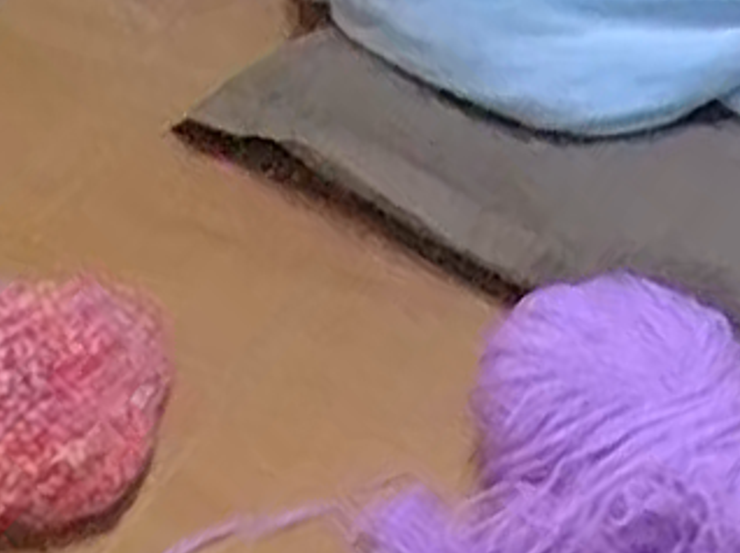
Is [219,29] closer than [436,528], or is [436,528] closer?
[436,528]

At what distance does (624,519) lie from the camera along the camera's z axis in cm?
63.5

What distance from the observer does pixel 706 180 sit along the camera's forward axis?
0.840 metres

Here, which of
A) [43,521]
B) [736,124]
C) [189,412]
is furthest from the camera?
[736,124]

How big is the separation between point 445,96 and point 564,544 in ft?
1.066

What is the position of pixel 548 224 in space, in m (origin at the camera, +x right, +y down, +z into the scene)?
(0.106, -0.031, 0.849)

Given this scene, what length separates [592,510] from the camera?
63.9 centimetres

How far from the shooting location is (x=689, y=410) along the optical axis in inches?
25.85

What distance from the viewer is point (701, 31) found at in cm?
83.0

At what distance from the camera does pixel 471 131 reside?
860 mm

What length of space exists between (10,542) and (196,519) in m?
0.091

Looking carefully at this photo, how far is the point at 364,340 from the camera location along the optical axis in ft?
2.571

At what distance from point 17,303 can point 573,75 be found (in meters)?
0.354

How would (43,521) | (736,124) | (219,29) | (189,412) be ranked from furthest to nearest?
(219,29) > (736,124) > (189,412) > (43,521)

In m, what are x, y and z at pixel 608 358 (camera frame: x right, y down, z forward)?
(0.113, 0.039, 0.671)

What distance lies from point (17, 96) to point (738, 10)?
0.510m

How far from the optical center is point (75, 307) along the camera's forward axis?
2.331 ft

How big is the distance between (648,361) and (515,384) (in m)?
0.063

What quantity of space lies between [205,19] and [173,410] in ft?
1.217

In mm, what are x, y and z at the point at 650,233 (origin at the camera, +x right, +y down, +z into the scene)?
(166, -25, 845)

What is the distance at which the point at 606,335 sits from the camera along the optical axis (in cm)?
67.9

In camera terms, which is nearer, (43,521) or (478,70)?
(43,521)

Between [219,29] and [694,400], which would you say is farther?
[219,29]
